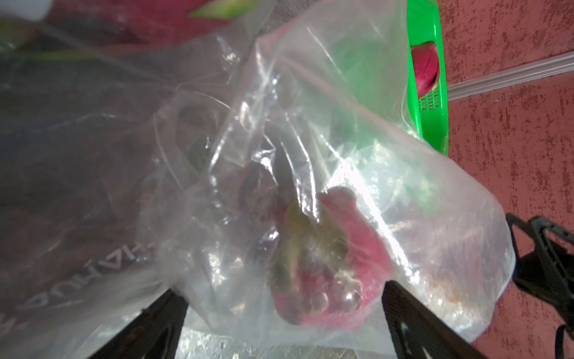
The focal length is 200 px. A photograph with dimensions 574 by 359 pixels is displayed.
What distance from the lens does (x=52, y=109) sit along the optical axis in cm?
8.8

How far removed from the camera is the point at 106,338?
10.0 cm

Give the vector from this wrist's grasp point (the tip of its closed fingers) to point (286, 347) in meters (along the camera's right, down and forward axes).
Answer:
(0.001, 0.093, 0.087)

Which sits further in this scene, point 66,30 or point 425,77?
point 425,77

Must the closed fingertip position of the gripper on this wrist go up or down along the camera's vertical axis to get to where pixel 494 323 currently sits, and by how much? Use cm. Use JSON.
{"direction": "down", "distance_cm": 30.6}

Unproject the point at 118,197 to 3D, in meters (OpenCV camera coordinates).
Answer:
(-0.086, 0.010, 0.104)

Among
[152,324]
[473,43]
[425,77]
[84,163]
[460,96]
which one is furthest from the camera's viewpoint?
[460,96]

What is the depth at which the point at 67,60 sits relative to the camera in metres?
0.09

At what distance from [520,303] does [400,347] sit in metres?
0.72

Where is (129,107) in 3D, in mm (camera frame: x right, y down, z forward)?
(-84, -36, 108)

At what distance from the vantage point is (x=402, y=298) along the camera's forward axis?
0.08 meters

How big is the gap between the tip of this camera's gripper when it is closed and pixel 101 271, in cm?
9.0

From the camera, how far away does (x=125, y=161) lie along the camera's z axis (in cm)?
10.6

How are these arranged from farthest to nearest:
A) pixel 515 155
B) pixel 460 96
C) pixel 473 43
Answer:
1. pixel 460 96
2. pixel 515 155
3. pixel 473 43

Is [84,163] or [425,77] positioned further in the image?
[425,77]

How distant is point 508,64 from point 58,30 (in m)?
0.86

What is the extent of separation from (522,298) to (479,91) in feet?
1.75

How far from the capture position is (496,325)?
0.52 m

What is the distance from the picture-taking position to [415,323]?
7.3cm

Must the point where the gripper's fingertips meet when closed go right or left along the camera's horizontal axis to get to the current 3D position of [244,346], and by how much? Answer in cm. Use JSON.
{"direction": "left", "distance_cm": 3.1}

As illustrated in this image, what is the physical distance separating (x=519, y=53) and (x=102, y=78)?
824 millimetres

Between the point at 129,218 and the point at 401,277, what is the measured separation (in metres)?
0.19

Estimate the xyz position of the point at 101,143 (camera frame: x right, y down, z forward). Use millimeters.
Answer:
(-91, -16, 100)

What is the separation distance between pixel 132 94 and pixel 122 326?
114 millimetres

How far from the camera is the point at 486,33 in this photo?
451mm

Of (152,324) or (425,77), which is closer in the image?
(152,324)

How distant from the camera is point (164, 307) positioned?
0.259 ft
